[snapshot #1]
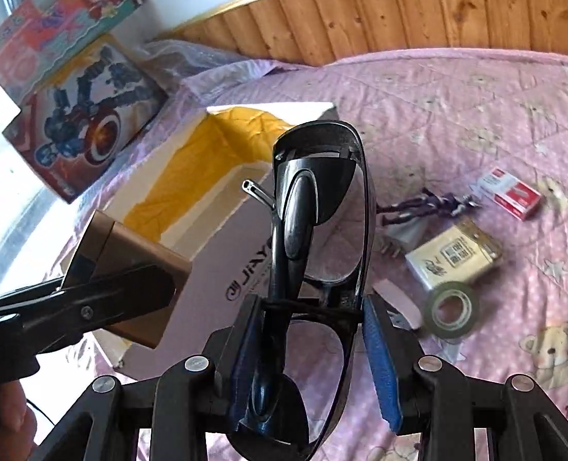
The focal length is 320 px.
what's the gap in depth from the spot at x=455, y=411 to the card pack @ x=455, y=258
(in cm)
about 18.6 centimeters
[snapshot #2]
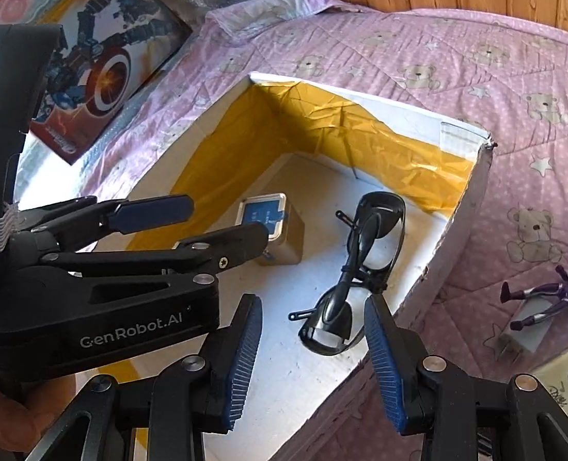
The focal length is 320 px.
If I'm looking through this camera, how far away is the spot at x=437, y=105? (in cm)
about 32.4 centimeters
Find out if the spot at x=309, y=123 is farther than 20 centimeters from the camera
yes
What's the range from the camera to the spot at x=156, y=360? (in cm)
about 29.0 centimeters
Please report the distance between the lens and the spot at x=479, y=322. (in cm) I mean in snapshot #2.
about 20.6 centimeters
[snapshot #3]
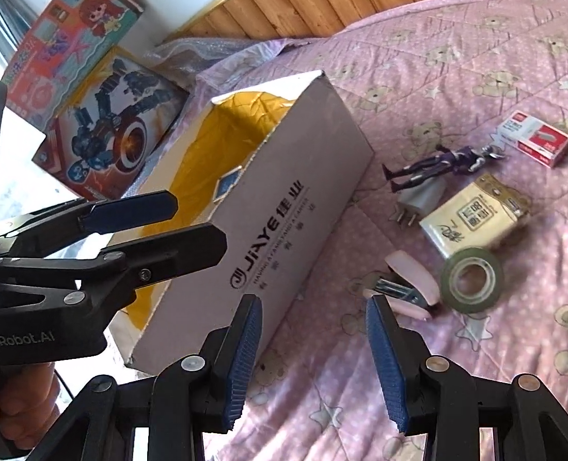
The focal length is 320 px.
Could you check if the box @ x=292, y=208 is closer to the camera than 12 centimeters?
no
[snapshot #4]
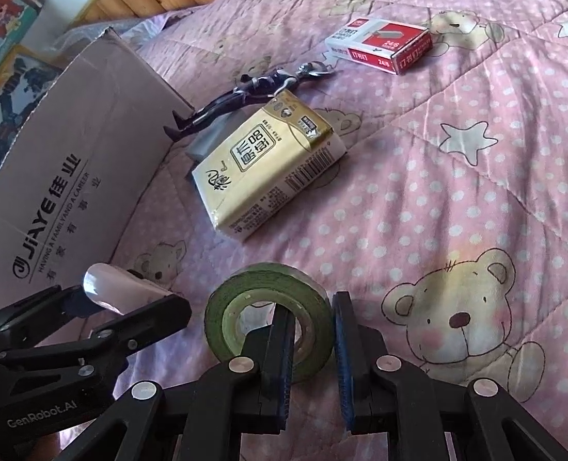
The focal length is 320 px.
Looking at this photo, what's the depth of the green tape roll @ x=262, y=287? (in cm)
about 10.8 centimeters
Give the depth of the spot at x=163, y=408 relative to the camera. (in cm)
about 6.6 centimeters
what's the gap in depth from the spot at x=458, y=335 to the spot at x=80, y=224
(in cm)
about 12.4 centimeters
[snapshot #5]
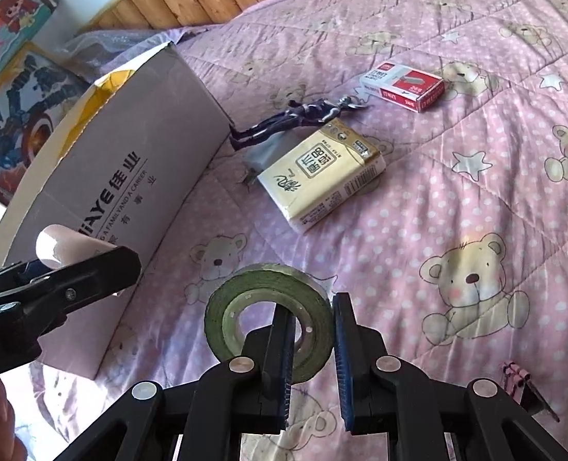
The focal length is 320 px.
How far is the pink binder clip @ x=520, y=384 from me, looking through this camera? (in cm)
about 9.0 centimeters
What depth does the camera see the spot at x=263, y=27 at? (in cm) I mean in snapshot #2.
about 55.9 centimeters
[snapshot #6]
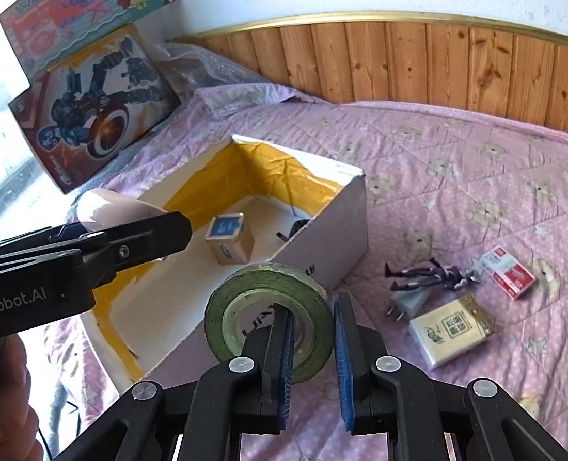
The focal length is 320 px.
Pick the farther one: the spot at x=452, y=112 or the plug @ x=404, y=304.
the spot at x=452, y=112
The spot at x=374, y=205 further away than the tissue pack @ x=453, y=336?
yes
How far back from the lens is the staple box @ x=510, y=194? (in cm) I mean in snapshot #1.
about 26.4 centimeters
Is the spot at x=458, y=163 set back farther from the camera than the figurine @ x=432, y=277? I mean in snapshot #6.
yes
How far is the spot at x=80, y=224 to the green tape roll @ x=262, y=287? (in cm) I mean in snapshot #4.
about 19.2 centimeters
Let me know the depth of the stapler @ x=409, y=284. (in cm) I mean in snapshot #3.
about 22.6 centimeters
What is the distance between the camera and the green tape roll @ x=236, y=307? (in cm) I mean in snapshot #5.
about 11.1 centimeters
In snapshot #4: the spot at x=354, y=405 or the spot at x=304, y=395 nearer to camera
the spot at x=354, y=405
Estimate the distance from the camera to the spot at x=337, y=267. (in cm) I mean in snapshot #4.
about 13.1 centimeters
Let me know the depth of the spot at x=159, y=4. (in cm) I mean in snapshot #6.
about 72.7 centimeters
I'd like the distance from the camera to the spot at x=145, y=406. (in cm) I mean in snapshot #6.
about 6.3 centimeters
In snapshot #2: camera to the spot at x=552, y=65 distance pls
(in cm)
about 28.4 centimeters
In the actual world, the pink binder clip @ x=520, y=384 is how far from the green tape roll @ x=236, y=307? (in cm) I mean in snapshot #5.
about 11.8 centimeters
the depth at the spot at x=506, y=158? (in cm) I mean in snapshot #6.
about 46.0 centimeters
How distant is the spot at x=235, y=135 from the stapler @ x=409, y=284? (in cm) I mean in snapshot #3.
about 34.8 centimeters
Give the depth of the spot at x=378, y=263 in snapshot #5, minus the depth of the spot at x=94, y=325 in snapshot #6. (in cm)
-8.1 centimeters
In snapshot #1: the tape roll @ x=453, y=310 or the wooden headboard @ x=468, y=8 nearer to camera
the tape roll
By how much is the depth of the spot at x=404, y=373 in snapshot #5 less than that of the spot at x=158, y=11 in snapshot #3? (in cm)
70.1 centimeters
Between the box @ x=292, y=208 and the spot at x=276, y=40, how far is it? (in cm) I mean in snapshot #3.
about 64.4 centimeters
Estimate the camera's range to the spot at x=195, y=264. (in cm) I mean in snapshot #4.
about 18.1 centimeters
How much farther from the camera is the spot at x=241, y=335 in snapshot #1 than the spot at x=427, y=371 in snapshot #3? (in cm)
2.3 centimeters
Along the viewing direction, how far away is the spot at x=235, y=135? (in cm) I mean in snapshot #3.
about 46.5 centimeters
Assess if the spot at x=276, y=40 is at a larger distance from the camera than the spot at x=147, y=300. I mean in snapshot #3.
yes
